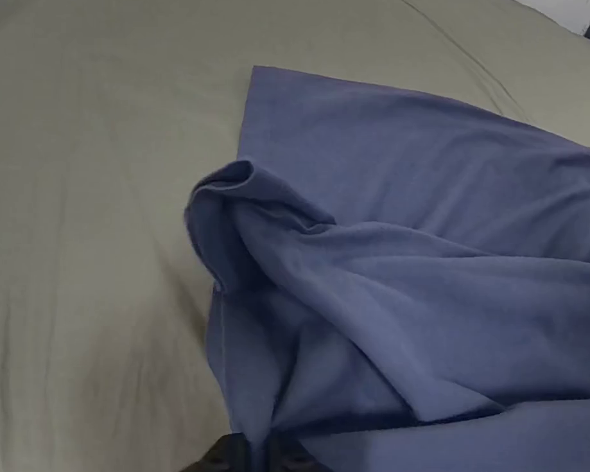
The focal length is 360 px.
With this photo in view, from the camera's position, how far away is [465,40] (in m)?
0.418

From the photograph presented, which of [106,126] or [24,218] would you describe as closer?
[24,218]

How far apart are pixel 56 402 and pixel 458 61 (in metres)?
0.462

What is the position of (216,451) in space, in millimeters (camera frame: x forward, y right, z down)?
(88, -21, 60)

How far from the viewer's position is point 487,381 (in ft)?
0.476

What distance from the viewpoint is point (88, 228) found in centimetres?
17.8

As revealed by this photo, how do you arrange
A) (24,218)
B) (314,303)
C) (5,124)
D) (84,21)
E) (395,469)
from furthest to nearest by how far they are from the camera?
(84,21) > (5,124) > (24,218) > (314,303) > (395,469)

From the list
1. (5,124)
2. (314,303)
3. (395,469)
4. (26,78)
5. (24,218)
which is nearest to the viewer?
(395,469)

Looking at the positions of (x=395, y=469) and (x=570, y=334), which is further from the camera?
(x=570, y=334)

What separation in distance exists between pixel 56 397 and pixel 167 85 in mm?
235

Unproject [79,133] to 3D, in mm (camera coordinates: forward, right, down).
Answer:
(222, -148, -77)

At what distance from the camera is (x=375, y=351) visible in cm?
14.0

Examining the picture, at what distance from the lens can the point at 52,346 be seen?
13.8cm

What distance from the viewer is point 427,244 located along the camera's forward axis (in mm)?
178

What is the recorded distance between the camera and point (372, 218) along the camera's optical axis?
0.192 meters

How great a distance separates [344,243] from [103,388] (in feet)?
0.420

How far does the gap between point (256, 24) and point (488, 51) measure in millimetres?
308

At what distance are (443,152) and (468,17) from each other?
0.465 m

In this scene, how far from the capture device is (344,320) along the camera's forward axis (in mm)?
143

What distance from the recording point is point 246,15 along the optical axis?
361 mm

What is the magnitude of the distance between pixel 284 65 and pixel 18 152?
0.731 feet

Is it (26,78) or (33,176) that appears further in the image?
(26,78)

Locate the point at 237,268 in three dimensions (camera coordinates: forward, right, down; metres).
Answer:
(0.156, -0.025, 0.014)
